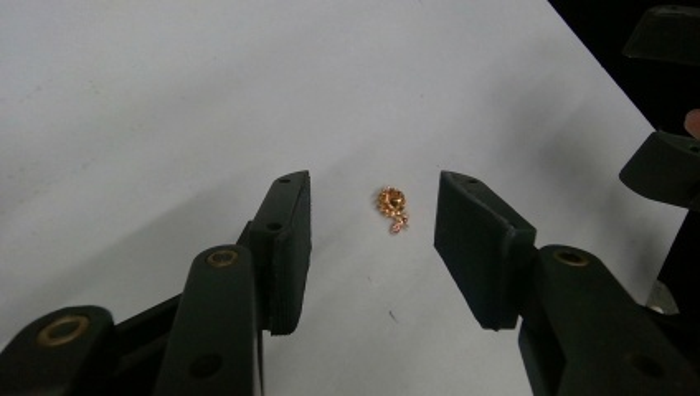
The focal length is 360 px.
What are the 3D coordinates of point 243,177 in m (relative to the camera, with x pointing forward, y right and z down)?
(0.144, -0.043, -0.008)

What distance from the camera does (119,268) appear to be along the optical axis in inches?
4.64

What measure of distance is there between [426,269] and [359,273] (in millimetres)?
35

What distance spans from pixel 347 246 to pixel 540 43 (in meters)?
0.230

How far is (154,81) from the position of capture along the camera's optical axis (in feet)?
0.461

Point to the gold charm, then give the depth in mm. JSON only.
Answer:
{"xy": [392, 205], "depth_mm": 168}

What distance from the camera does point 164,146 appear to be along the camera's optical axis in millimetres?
135

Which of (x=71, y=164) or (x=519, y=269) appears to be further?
(x=71, y=164)

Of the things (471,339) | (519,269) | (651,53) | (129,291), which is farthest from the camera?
(651,53)

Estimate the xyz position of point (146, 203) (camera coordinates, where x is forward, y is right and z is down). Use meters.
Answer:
(0.127, -0.072, 0.002)

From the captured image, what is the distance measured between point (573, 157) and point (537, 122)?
0.036 metres

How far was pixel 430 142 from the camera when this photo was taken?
19.2 centimetres

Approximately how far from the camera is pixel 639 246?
9.60 inches

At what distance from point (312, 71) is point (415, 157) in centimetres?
6.6

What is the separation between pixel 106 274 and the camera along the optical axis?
0.116 metres

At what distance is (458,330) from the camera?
16.5 cm

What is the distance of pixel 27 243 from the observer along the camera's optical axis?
4.32 inches

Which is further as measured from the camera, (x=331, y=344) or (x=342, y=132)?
(x=342, y=132)
